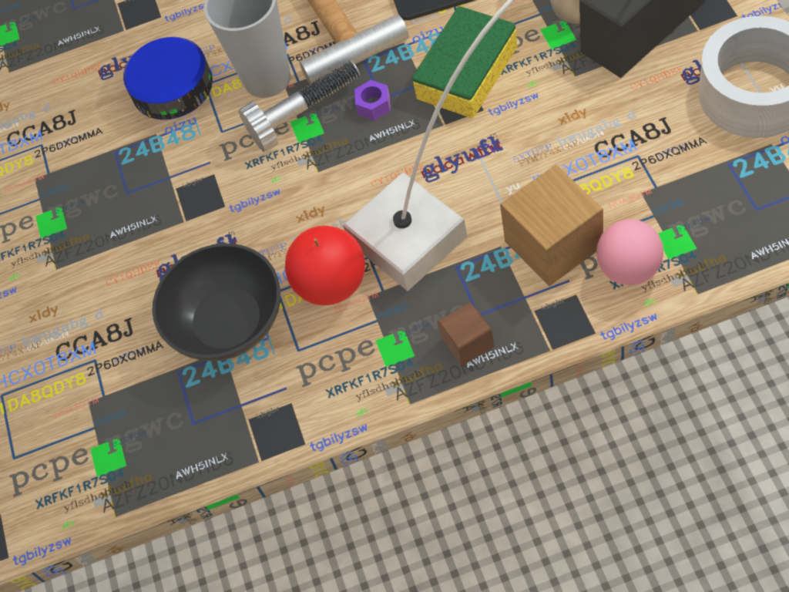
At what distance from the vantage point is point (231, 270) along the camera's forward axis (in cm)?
115.7

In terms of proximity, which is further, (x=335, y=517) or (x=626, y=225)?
(x=335, y=517)

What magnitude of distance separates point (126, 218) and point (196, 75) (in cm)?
16.0

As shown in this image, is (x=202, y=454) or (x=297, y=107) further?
(x=297, y=107)

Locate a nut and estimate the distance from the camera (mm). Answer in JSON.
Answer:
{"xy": [370, 92], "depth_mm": 1245}

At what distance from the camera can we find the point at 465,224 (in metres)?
1.14

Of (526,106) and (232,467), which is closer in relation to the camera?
(232,467)

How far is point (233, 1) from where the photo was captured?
122.3 cm

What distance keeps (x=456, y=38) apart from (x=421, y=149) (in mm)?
231

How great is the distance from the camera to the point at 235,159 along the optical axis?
4.063 feet

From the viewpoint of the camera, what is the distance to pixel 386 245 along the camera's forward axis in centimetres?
112.3

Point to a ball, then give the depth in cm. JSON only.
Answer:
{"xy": [629, 252], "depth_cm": 106.1}

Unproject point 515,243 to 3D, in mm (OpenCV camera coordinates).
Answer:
(107, -47, 1121)

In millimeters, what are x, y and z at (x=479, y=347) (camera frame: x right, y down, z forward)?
(73, 44, 1080)

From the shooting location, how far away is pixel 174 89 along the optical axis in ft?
4.09

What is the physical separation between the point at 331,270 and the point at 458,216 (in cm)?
12.8

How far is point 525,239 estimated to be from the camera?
3.587 feet

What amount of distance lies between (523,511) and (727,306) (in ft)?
2.38

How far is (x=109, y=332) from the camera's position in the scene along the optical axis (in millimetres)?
1160
